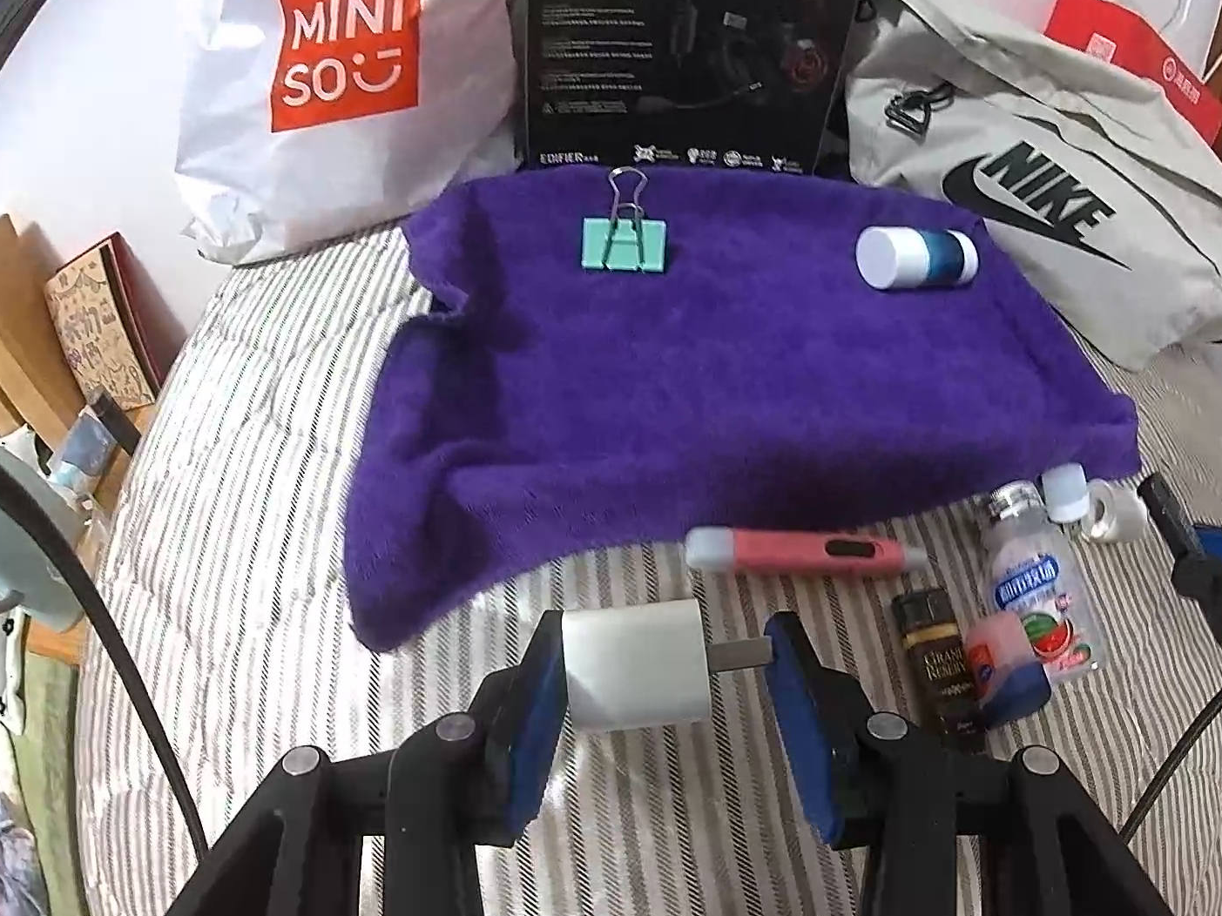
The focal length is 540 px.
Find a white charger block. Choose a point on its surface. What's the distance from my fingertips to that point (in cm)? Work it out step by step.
Where the fingertips would meet: pixel (669, 627), depth: about 13.1 cm
White charger block: pixel (636, 664), depth: about 10.0 cm
Ahead = object depth - fingertip depth = 10.0 - 13.1 = -3.1 cm
Right of the fingertips: about -0.6 cm
Down from the fingertips: about 0.0 cm
Straight-line distance = sqrt(ahead^2 + right^2 + down^2) = sqrt((-3.1)^2 + (-0.6)^2 + 0.0^2) = 3.2 cm
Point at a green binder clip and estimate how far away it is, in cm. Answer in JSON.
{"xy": [636, 244], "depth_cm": 25.3}
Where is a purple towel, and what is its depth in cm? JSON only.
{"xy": [558, 408], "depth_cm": 20.9}
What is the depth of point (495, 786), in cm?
6.5
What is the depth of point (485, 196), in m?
0.25
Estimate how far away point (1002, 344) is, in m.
0.27
